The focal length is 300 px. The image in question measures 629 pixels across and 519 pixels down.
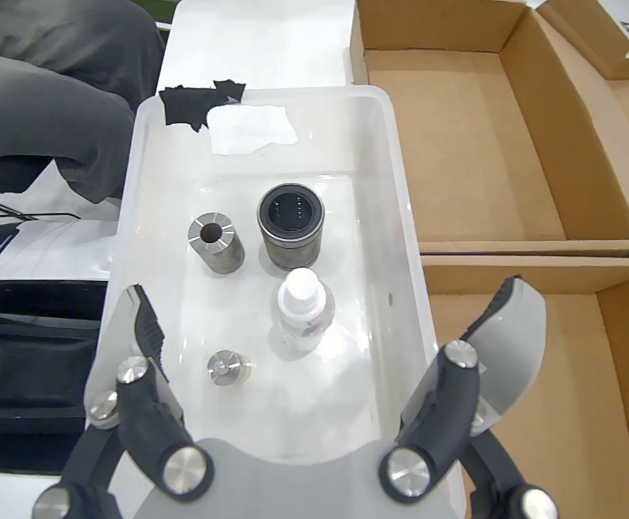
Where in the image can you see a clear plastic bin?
[402, 198]

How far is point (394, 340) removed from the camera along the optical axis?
219mm

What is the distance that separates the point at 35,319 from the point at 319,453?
702 mm

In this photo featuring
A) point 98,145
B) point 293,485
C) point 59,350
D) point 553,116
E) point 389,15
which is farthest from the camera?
point 59,350

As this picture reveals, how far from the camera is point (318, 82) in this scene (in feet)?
1.220

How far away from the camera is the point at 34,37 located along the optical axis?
0.471 meters

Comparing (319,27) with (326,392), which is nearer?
(326,392)

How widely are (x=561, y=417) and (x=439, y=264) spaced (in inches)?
7.15

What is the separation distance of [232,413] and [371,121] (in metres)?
0.272

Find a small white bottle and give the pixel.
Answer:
[302, 305]

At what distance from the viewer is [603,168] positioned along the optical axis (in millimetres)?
259

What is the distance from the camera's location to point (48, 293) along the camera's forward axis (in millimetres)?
524

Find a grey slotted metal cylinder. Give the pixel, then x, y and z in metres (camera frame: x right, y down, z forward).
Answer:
(216, 243), at (-0.080, -0.013, 0.238)

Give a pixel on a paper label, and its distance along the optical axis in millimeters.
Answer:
[252, 131], 263 millimeters

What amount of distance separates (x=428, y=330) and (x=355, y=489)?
0.131m

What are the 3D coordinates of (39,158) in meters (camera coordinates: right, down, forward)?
(-0.471, -0.174, 0.481)

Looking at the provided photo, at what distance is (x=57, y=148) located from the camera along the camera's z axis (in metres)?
0.453

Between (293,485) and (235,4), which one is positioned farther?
(235,4)

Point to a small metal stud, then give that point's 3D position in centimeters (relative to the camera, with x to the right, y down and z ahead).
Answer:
[226, 365], at (-6.4, 7.6, 21.0)

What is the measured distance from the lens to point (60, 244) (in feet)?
1.727

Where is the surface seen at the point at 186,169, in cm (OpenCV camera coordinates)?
(-13.2, -9.1, 30.3)

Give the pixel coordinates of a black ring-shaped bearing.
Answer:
[288,223]

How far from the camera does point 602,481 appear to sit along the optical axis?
220 millimetres
